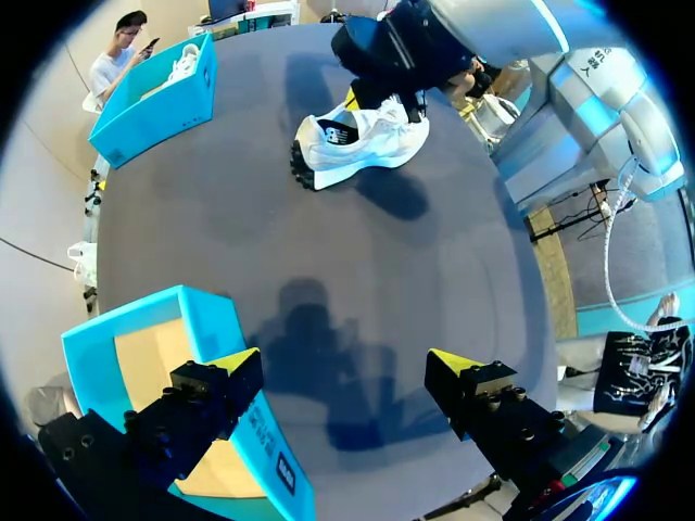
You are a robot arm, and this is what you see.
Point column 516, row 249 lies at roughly 41cm from the camera.
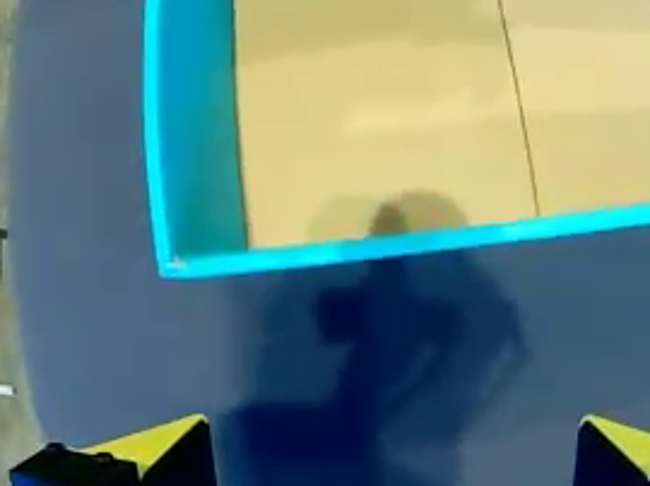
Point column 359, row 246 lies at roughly 22cm from the camera.
